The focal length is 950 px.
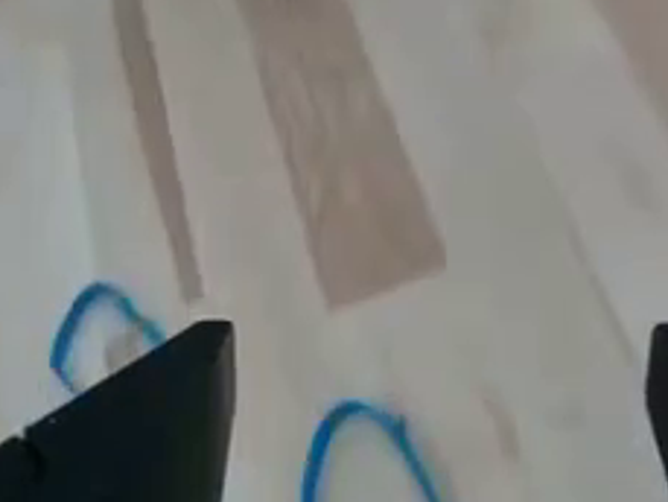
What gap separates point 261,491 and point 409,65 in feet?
0.57

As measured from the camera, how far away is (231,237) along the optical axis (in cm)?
36.8

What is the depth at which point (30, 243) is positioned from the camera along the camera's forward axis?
1.321 ft

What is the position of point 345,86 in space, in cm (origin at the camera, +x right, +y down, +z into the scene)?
(0.5, -6.7, 38.3)

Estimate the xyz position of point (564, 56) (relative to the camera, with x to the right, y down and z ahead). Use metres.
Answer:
(0.087, -0.074, 0.353)

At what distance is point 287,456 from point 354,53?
0.17 metres

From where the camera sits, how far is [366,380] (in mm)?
322

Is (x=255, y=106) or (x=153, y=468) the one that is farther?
(x=255, y=106)

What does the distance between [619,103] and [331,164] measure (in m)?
0.11

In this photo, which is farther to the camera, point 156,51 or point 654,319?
point 156,51

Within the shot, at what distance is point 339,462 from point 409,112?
0.14 m

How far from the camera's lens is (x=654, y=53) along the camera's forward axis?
33.9 cm

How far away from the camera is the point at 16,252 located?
1.324 feet

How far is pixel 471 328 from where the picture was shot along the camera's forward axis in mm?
317

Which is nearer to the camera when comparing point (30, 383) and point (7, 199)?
point (30, 383)

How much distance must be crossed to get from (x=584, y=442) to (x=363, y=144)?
0.14m

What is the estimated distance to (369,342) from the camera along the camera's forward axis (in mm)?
328

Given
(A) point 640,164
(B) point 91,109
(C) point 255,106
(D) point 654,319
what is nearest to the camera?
(D) point 654,319

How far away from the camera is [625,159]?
325 mm

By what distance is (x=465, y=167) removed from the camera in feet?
1.14

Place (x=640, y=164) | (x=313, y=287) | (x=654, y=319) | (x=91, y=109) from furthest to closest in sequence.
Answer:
(x=91, y=109)
(x=313, y=287)
(x=640, y=164)
(x=654, y=319)

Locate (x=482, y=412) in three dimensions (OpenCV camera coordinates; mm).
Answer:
(47, 51, 303)
